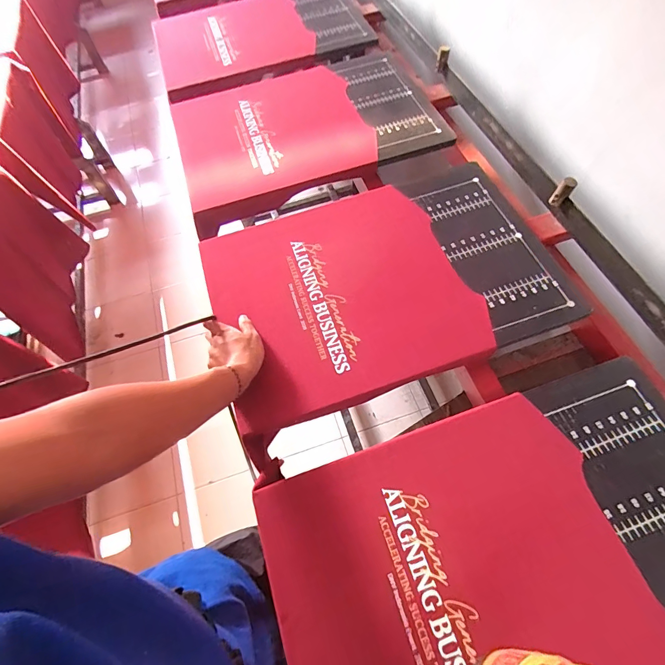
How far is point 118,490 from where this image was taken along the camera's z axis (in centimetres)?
135.0

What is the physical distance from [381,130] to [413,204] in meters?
0.26

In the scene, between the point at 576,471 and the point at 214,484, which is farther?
the point at 214,484

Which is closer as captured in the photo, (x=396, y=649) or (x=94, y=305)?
(x=396, y=649)

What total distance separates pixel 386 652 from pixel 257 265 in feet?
1.99

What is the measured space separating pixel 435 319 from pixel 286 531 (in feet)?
1.30

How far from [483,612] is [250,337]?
46.9 cm

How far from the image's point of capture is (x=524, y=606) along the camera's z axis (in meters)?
0.45

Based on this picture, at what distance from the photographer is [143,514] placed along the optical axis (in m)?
1.35

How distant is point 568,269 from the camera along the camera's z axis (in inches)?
29.15

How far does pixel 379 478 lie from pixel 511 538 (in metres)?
0.18

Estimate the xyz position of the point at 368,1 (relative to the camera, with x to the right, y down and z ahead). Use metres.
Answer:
(0.119, -1.097, 1.270)

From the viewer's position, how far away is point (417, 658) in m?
0.44

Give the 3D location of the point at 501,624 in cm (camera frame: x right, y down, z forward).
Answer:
(19.6, 33.8, 44.4)

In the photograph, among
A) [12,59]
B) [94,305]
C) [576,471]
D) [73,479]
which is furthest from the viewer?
[94,305]

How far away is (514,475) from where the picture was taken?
0.52 metres

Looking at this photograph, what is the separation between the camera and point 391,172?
85.4cm

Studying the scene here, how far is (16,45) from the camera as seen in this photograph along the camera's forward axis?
62.40 inches

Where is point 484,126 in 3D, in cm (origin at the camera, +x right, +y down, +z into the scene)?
(34.1, -46.1, 86.0)

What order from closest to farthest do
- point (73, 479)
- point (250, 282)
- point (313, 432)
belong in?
point (73, 479)
point (250, 282)
point (313, 432)

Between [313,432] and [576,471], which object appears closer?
[576,471]

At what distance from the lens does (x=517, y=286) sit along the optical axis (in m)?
0.66

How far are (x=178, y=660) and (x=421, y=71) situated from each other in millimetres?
1291
